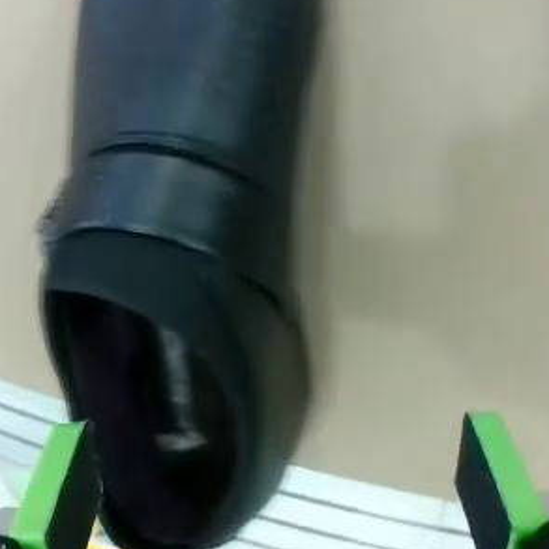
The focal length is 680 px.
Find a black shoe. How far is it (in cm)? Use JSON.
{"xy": [169, 311], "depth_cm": 16.8}
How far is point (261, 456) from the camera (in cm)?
19.3
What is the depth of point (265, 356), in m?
0.19
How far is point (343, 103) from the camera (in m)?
0.23
